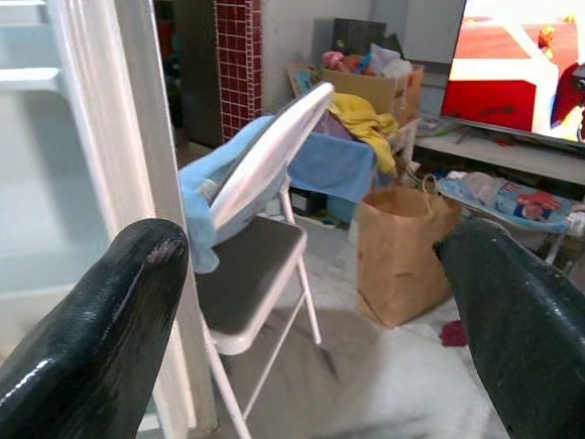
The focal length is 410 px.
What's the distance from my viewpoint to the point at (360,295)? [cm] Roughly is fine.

134 centimetres.

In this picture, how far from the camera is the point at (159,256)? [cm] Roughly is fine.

Somewhere near 8 centimetres.

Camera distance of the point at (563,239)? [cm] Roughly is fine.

The depth is 120 centimetres.

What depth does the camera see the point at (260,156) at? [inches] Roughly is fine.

Roughly 20 inches from the viewpoint.

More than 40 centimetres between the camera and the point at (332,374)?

yes

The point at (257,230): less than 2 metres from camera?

yes

